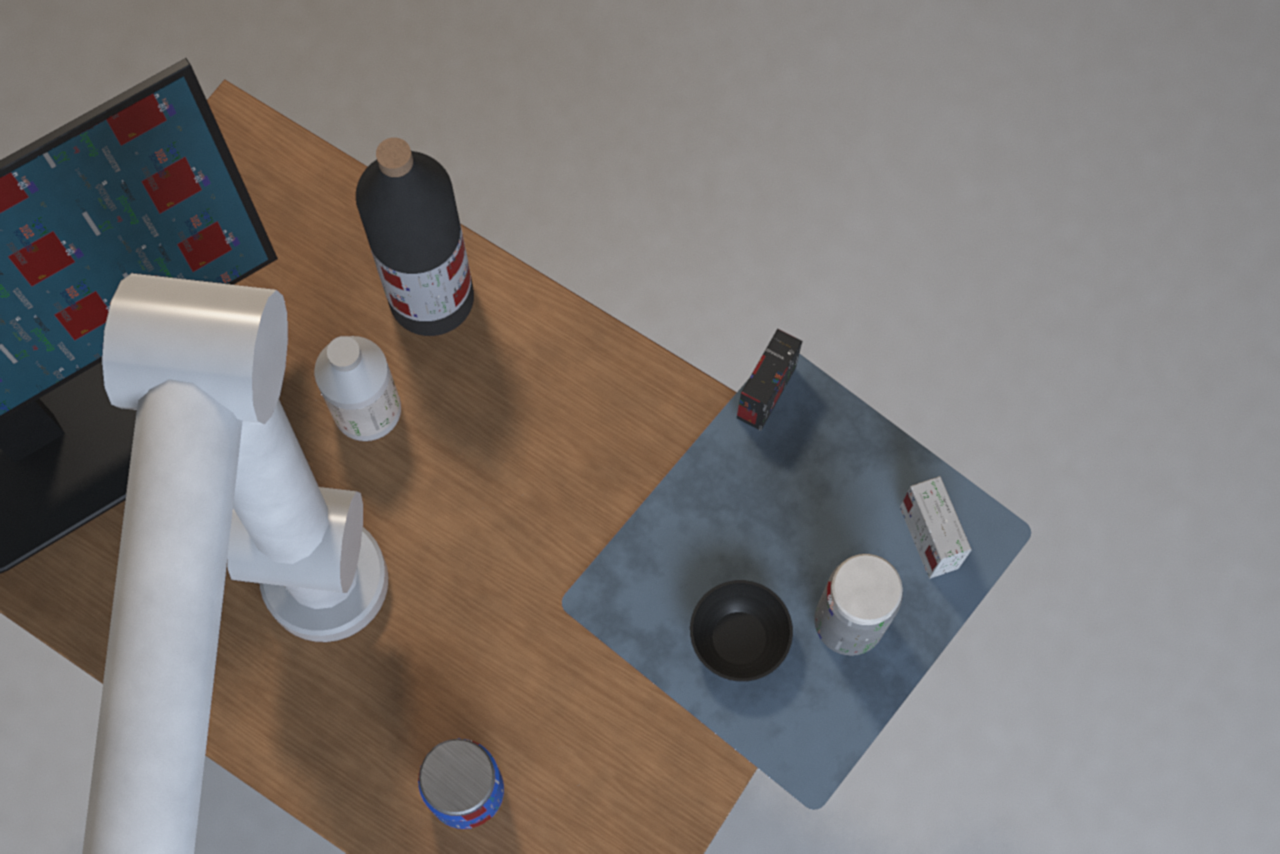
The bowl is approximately 0.10 metres in width.
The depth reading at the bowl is 1.69 metres.
